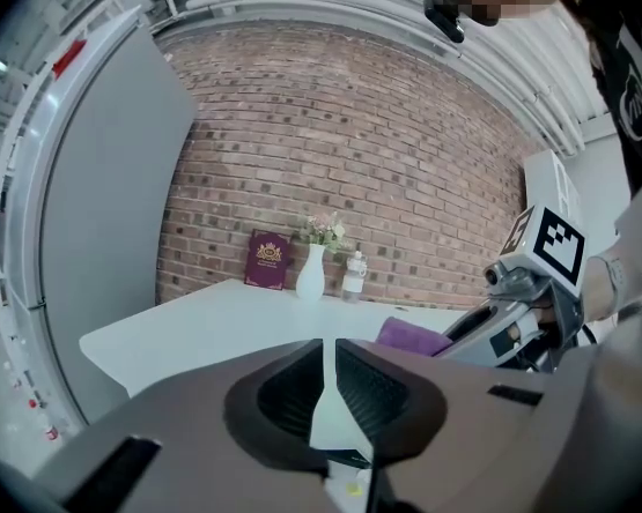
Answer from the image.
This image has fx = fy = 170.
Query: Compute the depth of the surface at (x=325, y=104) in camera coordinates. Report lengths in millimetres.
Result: 688 millimetres
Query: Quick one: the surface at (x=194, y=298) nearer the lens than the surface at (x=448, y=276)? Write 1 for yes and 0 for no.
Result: 1
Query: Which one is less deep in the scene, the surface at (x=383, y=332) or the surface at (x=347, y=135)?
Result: The surface at (x=383, y=332)
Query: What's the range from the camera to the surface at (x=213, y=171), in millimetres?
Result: 669 millimetres
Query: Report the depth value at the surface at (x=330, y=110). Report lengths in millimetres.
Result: 692 millimetres
